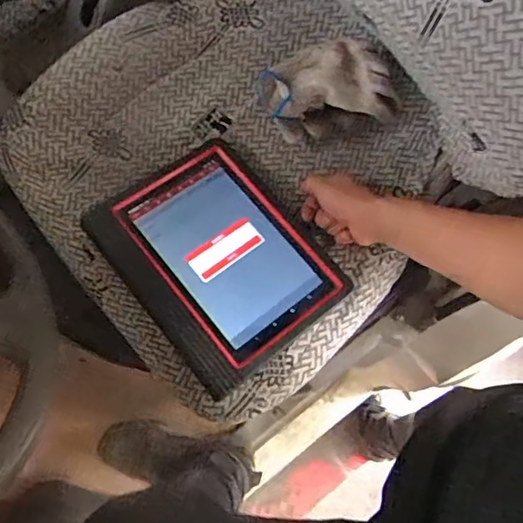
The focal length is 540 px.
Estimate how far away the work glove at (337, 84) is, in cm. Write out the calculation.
Endpoints: (259, 103), (390, 72)
True size ≈ 16.8 cm
Apparent size = sqrt((390 - 259)^2 + (103 - 72)^2) = 135 px
Distance from the camera = focal length * true size / apparent size = 540 * 16.8 / 135 = 67.2 cm
